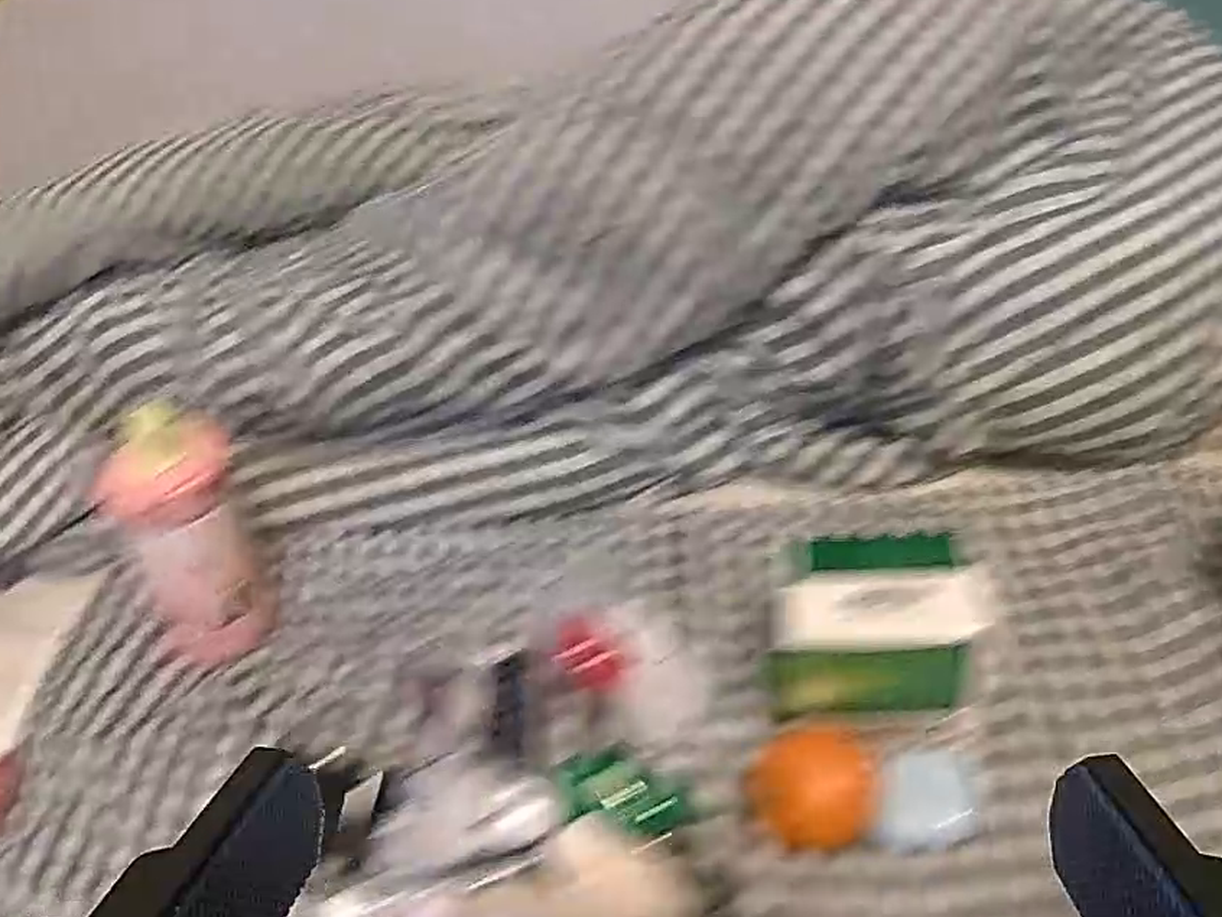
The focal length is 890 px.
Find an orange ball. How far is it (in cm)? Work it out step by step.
Pixel: (818, 777)
Endpoints: (748, 787), (877, 787)
Size in the image = 877 - 748 = 129 px
Actual size ≈ 5.4 cm
Depth = focal length × actual size / size in the image = 890 × 5.4 / 129 = 37.3 cm
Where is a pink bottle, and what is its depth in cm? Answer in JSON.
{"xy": [159, 484], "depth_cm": 43.9}
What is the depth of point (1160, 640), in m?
0.432
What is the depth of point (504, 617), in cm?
51.2
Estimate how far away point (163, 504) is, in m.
0.437
